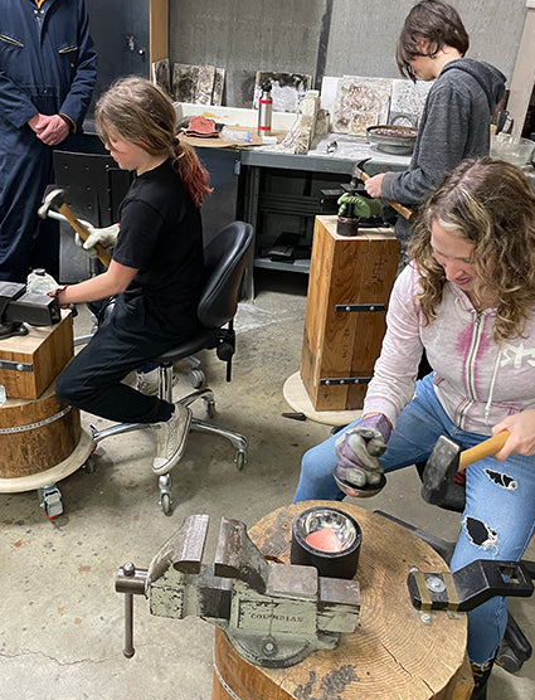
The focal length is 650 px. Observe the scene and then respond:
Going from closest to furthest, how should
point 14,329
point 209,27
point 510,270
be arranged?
point 510,270 < point 14,329 < point 209,27

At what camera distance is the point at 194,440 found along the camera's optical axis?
2466mm

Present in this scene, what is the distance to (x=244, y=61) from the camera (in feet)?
12.2

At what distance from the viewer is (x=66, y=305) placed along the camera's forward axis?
2.04 metres

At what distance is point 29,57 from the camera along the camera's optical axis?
2.85 meters

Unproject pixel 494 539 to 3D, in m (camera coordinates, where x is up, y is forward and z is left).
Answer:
(-0.39, 1.36, -0.46)

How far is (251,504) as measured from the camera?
2166 mm

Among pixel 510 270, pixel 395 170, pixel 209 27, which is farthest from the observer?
pixel 209 27

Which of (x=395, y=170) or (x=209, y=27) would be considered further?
(x=209, y=27)

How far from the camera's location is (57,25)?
9.47ft

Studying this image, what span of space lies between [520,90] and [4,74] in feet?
8.33

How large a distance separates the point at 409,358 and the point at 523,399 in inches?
10.2

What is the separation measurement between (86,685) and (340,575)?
2.75 ft

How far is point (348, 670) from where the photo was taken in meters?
1.05

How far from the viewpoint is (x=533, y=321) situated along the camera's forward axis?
137 cm

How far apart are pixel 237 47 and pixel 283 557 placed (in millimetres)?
3287

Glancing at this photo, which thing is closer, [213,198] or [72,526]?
[72,526]

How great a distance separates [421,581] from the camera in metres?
1.15

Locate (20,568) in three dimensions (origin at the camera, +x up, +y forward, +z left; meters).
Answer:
(-0.62, 1.87, 0.71)

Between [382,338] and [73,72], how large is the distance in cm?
196

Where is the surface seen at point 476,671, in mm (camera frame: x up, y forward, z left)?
(-681, 1427, -442)

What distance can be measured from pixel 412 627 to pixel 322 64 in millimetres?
3312
